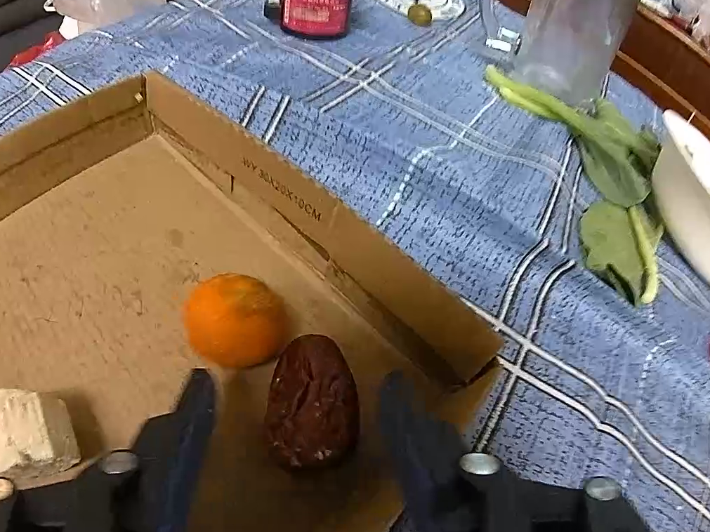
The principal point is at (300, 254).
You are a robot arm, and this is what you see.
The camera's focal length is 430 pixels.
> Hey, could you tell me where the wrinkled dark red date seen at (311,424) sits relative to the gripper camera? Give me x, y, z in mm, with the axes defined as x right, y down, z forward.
4, 43, 113
